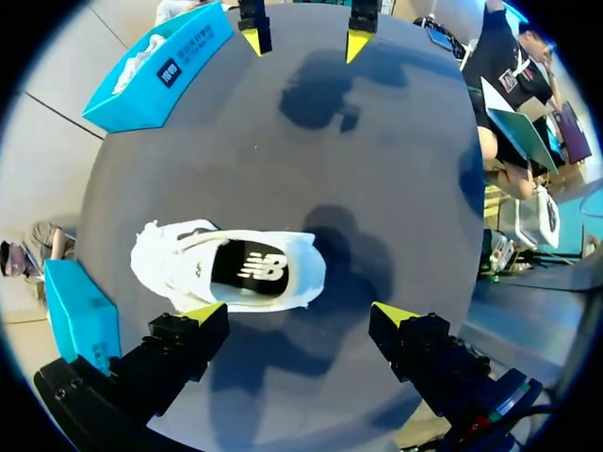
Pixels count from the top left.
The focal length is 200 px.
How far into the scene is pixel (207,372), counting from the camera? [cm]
24.7
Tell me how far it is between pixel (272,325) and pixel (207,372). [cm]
16.3
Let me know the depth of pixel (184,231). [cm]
22.6
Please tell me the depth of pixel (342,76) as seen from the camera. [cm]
28.4
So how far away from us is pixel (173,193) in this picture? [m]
0.283
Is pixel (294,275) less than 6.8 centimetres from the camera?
no
